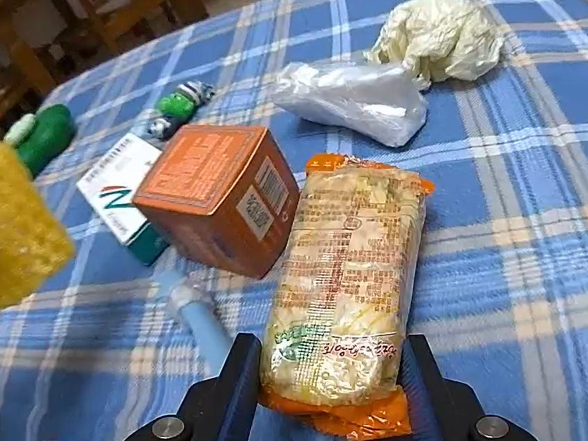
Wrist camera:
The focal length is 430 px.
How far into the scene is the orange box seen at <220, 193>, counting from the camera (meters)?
I'd say 0.144 m.

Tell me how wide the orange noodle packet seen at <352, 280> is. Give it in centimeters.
Somewhere near 4.1 cm.

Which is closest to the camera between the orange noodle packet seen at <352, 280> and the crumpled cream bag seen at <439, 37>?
Looks like the orange noodle packet.

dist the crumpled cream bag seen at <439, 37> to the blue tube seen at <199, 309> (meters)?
approx 0.165 m

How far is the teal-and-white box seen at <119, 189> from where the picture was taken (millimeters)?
The camera is 207 mm from the teal-and-white box seen at <119, 189>.

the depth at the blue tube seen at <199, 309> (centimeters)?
15.3 cm.

